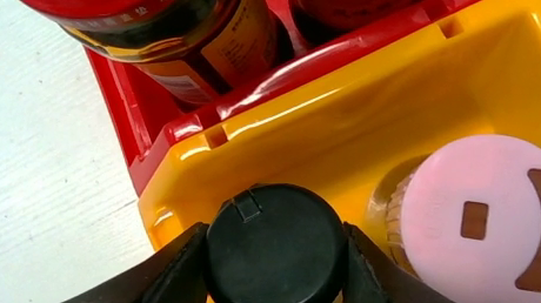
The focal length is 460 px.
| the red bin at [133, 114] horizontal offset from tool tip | Left: 6.9 cm. |
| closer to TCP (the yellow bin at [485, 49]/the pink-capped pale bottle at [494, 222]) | The pink-capped pale bottle. |
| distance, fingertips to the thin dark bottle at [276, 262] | 2.4 cm. |
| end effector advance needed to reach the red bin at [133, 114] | 7.5 cm. |
